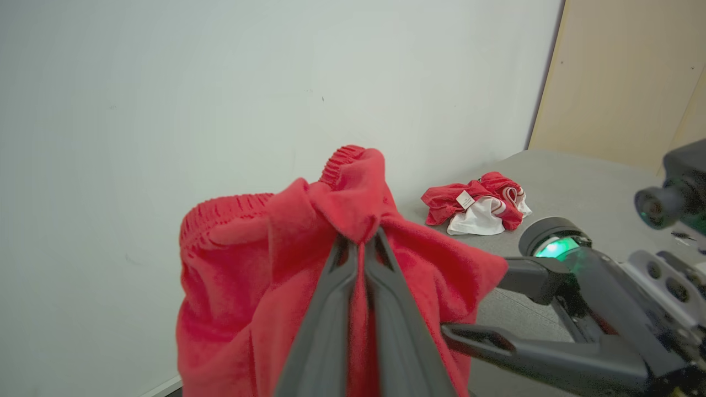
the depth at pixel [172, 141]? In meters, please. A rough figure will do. 0.43 m
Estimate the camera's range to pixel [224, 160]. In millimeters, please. 489 mm
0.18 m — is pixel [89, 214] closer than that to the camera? no
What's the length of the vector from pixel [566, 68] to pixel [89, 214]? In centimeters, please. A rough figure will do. 186 cm
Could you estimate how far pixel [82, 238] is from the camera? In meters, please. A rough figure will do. 0.39 m
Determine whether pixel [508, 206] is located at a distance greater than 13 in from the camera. yes
